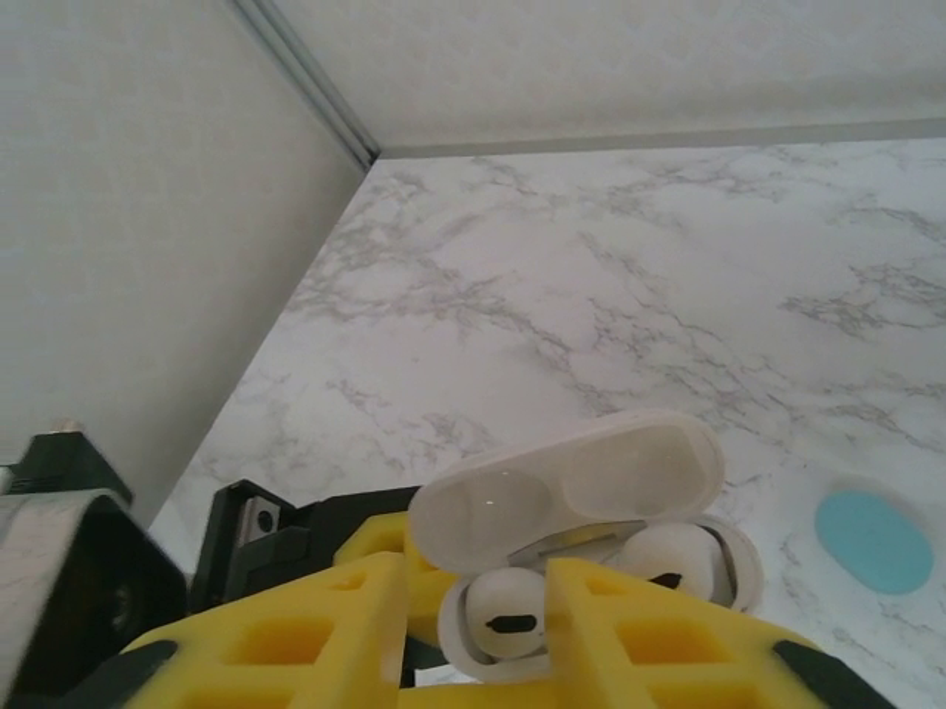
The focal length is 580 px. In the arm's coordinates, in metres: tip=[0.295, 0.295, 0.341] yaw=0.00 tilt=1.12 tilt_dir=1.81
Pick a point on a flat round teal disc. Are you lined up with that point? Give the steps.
Flat round teal disc: at (875, 539)
Spot straight below the gripper: (530, 600)
Error right in the image ≈ 0.100 m
Error up in the image ≈ 0.074 m
Image right, in the arm's axes = (cos(yaw), sin(yaw)) = (cos(0.00), sin(0.00)) = (1.000, 0.000)
Image up, in the arm's axes = (-sin(yaw), cos(yaw)) = (0.000, 1.000)
Move = error right · image right + error up · image up = 0.100 · (1.000, 0.000) + 0.074 · (0.000, 1.000) = (0.100, 0.074) m
Target = tip + move = (0.295, 0.295) + (0.100, 0.074) = (0.395, 0.369) m
Distance to move = √(0.100² + 0.074²) = 0.124 m
Lined up (within 0.02 m)? 0.124 ≥ 0.02, so no
